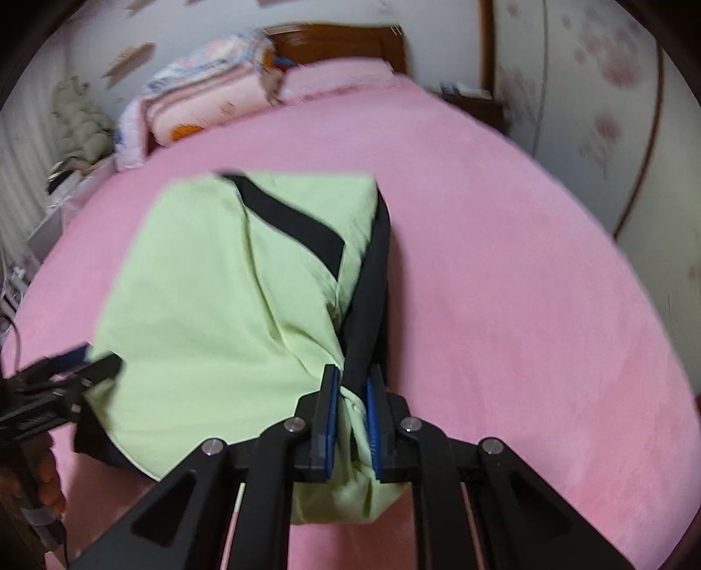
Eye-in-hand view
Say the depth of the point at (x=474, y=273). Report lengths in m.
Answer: 0.224
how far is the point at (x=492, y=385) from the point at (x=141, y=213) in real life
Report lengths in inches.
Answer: 27.0
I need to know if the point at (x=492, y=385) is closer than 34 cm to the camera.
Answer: Yes.
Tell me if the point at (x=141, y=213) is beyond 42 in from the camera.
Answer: No.
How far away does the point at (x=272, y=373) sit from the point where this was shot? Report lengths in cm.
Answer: 14.2
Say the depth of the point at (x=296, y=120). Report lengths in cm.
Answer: 70.3
